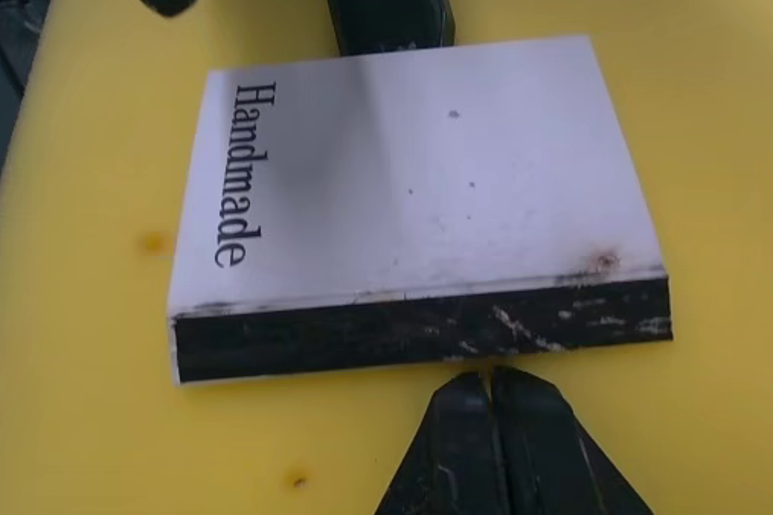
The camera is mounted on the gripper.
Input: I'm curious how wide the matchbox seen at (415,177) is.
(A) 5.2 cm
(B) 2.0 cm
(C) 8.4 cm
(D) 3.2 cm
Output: (C)
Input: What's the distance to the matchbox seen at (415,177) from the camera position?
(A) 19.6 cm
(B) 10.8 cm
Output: (B)
